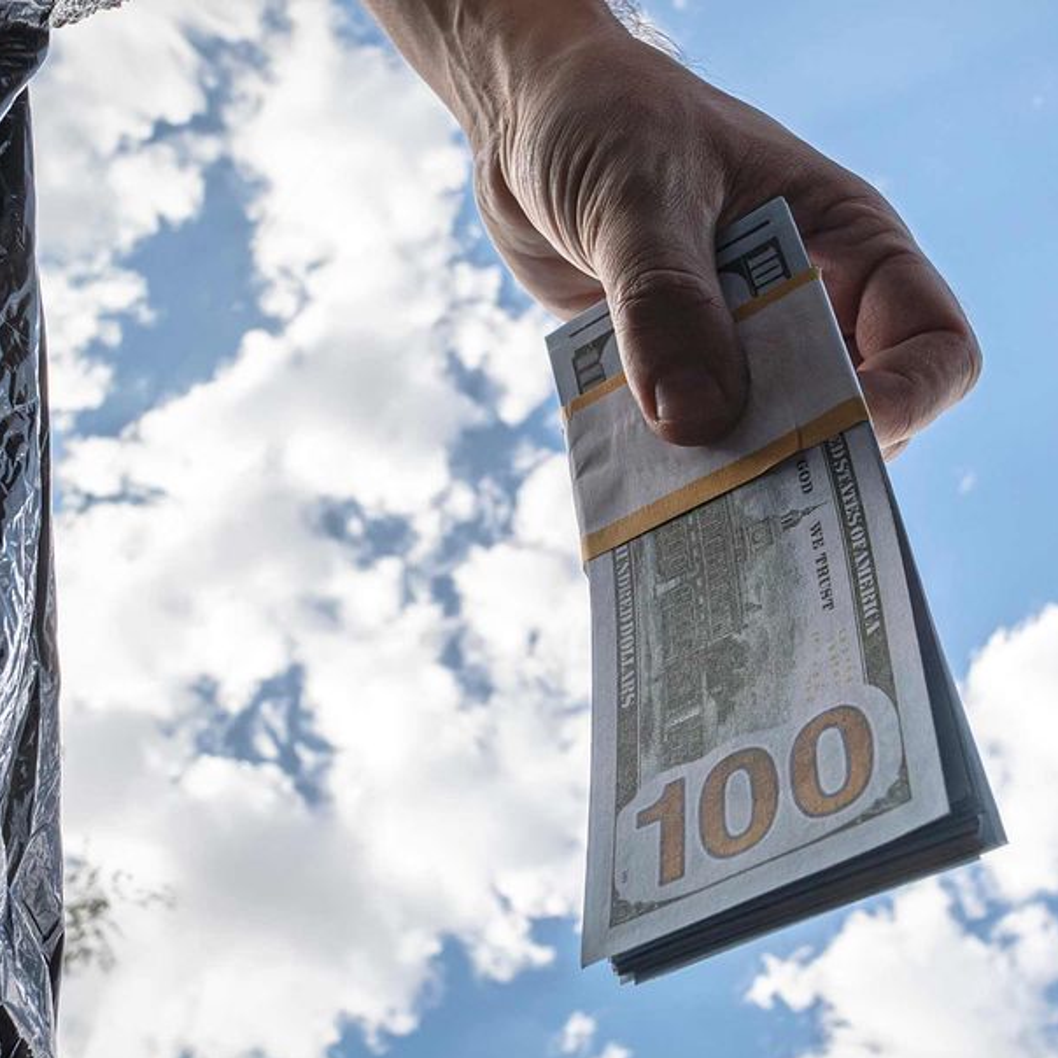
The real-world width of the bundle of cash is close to 6 centimeters.
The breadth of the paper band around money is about 4 centimeters.
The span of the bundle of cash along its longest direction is 14 centimeters.
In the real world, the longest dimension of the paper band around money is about 7 centimeters.
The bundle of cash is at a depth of 28 centimeters.
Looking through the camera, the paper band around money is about 30 centimeters away.
